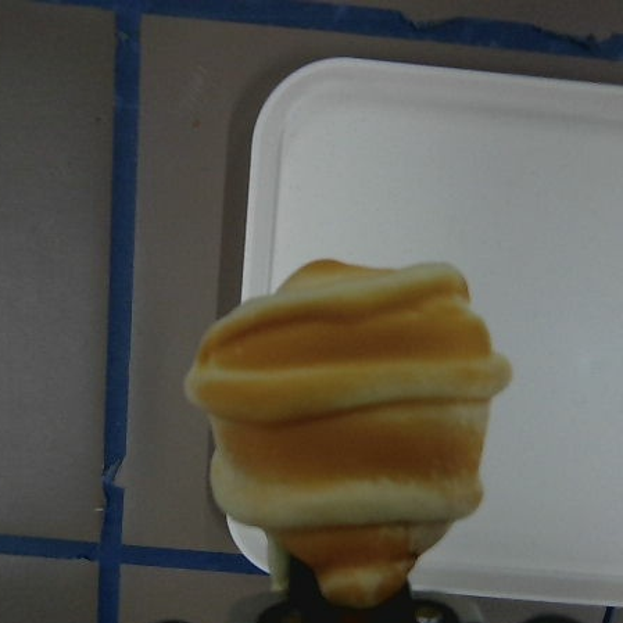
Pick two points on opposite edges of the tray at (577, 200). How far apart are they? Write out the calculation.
Real size: about 22.7 cm
Opposite edges: (478, 594), (512, 76)
Size in pixels = sqrt((512 - 478)^2 + (594 - 76)^2) = 519 px
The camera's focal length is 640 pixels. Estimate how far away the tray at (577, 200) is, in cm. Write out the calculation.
Distance from the camera = focal length * real size / size in pixels = 640 * 22.7 / 519 = 28.0 cm
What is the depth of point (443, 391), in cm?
13.3
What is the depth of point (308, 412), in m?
0.132
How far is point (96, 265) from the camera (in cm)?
27.2
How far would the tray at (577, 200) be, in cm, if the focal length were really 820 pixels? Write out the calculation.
Distance from the camera = focal length * real size / size in pixels = 820 * 22.7 / 519 = 35.9 cm
